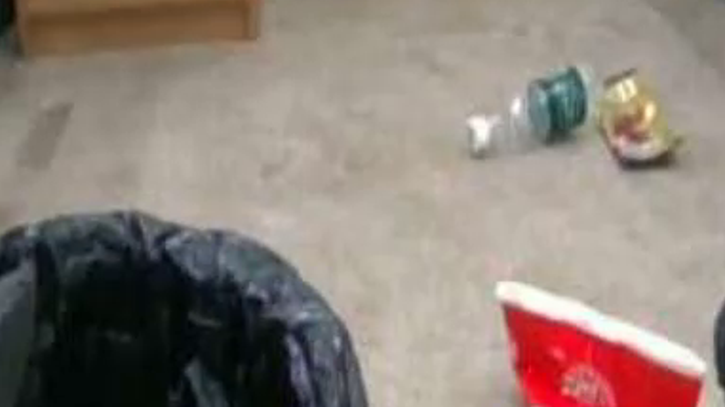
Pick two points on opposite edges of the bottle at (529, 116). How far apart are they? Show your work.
Real size ≈ 17.0 cm
Edges: (468, 140), (596, 92)
Size in the image = sqrt((596 - 468)^2 + (140 - 92)^2) = 137 px
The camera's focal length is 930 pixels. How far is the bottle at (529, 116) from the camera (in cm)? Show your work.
Distance = focal length * real size / size in the image = 930 * 17.0 / 137 = 115.4 cm
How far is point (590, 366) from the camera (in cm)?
71.8
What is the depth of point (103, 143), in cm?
125.2
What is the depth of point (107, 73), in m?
1.462
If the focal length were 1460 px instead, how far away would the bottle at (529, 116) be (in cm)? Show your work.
Distance = focal length * real size / size in the image = 1460 * 17.0 / 137 = 181.2 cm
